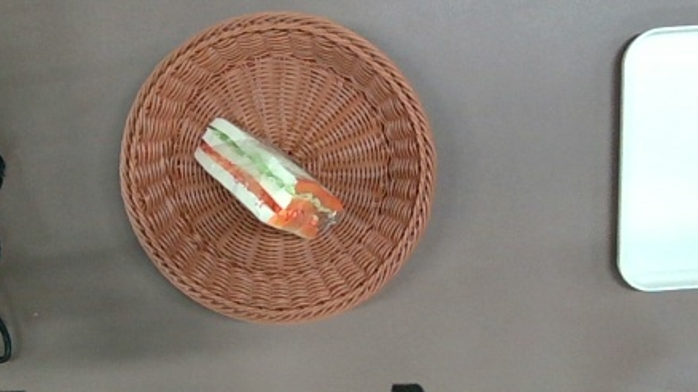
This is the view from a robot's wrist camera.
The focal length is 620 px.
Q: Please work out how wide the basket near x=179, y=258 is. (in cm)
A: 29.3 cm
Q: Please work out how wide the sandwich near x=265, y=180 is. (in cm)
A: 5.3 cm
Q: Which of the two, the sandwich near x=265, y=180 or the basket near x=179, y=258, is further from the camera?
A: The basket
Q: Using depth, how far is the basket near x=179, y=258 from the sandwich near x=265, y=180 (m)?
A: 0.144 m
